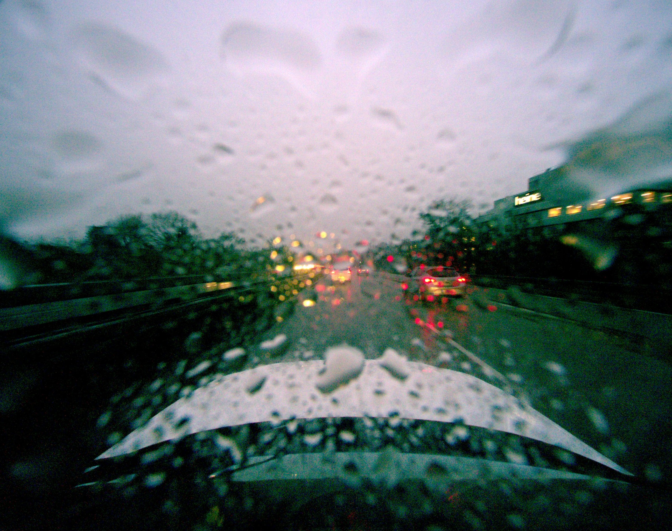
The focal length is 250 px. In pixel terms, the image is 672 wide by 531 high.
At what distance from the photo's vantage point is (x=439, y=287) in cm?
908

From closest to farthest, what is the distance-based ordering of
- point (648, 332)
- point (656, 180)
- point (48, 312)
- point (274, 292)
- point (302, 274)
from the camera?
point (48, 312)
point (648, 332)
point (274, 292)
point (302, 274)
point (656, 180)

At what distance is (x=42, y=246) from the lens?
1606 inches

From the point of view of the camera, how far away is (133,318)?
386 cm

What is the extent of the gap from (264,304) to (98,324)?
606 cm

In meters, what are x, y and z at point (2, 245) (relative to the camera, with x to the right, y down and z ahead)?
(-51.82, -2.74, 38.58)

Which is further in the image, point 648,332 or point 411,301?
point 411,301

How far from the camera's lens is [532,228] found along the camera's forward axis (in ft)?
164

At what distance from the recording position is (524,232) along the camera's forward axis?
1656 inches

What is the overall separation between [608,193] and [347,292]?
5166cm

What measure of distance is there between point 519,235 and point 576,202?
17311 mm

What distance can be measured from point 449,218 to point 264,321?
1062 inches

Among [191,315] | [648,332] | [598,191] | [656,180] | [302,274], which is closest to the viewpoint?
[191,315]

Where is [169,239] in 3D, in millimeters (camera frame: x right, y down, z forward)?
(-39729, -5684, 58414)

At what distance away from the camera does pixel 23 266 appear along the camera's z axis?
21664 millimetres

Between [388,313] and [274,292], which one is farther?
[274,292]

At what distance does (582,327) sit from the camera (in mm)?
5792

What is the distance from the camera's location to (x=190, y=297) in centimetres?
612

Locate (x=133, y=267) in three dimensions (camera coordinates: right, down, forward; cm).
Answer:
(-2593, 43, 3153)

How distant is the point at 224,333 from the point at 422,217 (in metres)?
26.7

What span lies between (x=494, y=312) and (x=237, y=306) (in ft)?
27.2

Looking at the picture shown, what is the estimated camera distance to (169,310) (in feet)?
14.6

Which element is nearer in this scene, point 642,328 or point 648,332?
point 648,332
